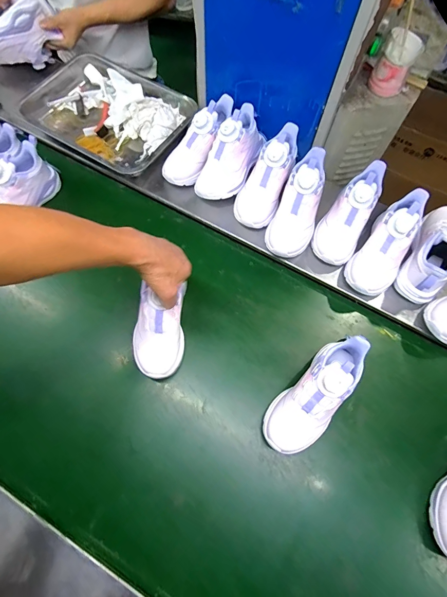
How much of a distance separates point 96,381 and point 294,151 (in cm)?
58.3

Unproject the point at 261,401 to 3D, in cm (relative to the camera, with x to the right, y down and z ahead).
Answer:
(6.7, 18.1, 56.1)

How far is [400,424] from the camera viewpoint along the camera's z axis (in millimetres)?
562

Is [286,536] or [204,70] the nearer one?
[286,536]

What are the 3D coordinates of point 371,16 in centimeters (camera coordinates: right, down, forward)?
(20.8, -39.7, 44.7)

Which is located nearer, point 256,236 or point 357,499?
point 357,499

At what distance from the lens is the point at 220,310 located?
62.4cm

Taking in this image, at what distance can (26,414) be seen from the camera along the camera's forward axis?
549 millimetres

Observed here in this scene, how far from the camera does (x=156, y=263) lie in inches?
16.57

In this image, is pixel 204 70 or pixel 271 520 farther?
pixel 204 70

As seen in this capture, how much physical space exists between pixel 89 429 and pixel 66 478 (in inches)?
2.98

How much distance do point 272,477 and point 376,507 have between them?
0.17 metres

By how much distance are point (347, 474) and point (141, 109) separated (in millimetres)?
847

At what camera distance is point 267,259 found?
0.66 metres

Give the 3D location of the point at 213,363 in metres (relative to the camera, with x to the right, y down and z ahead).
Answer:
(-0.018, 0.121, 0.588)

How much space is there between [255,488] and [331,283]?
389mm

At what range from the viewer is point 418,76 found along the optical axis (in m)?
0.61

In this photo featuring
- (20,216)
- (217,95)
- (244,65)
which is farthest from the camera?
(217,95)

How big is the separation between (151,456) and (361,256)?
1.680 ft

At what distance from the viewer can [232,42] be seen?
0.59 meters

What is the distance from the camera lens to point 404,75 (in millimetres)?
569

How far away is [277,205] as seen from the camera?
63.8cm

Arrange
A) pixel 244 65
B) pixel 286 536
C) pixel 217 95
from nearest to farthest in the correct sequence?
1. pixel 286 536
2. pixel 244 65
3. pixel 217 95
